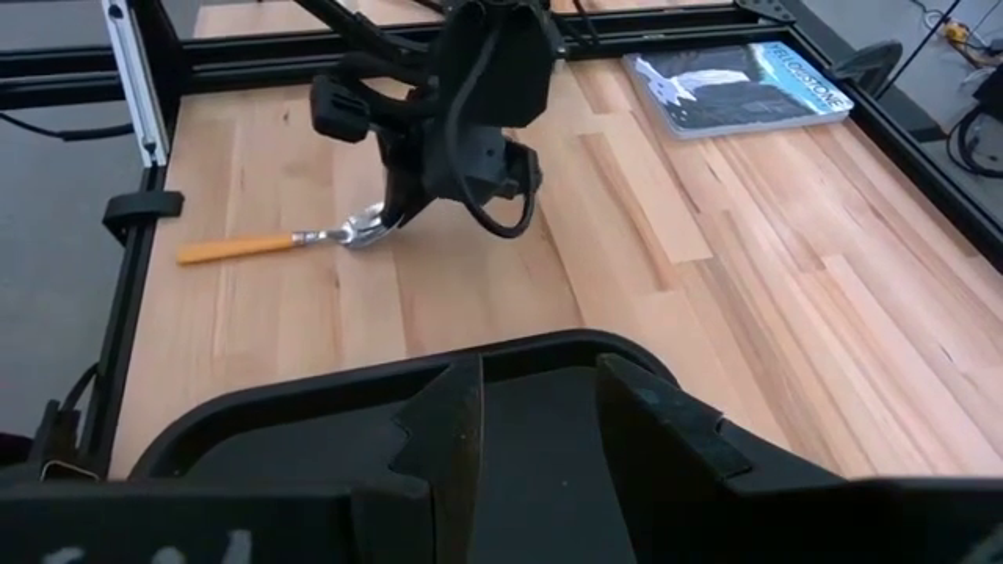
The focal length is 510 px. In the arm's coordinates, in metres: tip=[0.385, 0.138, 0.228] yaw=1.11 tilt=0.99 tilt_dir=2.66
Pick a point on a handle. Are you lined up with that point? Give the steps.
Handle: pixel (235, 248)
Spot straight below the gripper: (504, 551)
Error right in the image ≈ -0.223 m
Error up in the image ≈ 0.222 m
Image right, in the arm's axes = (cos(yaw), sin(yaw)) = (cos(1.11), sin(1.11)) = (0.445, 0.896)
Image up, in the arm's axes = (-sin(yaw), cos(yaw)) = (-0.896, 0.445)
Move = error right · image right + error up · image up = -0.223 · (0.445, 0.896) + 0.222 · (-0.896, 0.445) = (-0.298, -0.101) m
Target = tip + move = (0.385, 0.138) + (-0.298, -0.101) = (0.087, 0.037) m
Distance to move = √((-0.298)² + (-0.101)²) = 0.315 m
Lined up (within 0.02 m)? 0.315 ≥ 0.02, so no
